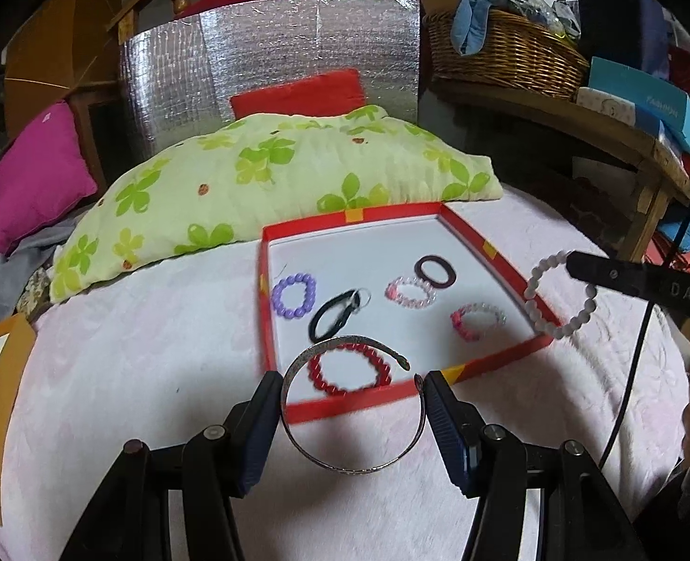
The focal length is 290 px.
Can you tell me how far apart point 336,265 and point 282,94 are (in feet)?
2.35

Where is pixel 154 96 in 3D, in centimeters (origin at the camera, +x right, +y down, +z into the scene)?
(-63.4, -63.1, 66.1)

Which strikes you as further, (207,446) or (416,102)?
(416,102)

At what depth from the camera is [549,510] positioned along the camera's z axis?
0.04 metres

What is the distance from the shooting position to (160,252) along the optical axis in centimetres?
38.2

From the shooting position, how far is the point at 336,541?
12.8 centimetres

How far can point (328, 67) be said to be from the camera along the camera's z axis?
76.3cm

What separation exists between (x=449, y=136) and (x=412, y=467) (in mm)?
1124

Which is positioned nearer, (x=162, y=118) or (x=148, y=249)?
(x=148, y=249)

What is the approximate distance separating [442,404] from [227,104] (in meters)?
1.02

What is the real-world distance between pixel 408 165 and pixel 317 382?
1.228 feet

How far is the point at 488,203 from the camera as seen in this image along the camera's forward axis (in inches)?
19.84

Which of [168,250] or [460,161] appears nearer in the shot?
[168,250]

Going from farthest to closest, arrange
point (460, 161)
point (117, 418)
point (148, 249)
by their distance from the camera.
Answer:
point (460, 161) > point (148, 249) > point (117, 418)

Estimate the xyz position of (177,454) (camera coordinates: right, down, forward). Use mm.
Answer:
(-50, 50, 62)

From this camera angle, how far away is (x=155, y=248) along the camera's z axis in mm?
374

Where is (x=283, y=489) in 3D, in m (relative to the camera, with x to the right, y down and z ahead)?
(-0.044, 0.143, 0.157)

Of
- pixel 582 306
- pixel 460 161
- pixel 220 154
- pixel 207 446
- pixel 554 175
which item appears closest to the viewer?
pixel 207 446

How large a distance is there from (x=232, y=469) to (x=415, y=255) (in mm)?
322

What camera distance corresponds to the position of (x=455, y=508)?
137mm

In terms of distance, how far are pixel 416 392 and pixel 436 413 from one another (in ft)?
0.39

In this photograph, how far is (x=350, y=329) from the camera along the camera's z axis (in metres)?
0.26

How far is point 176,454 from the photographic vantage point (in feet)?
0.20
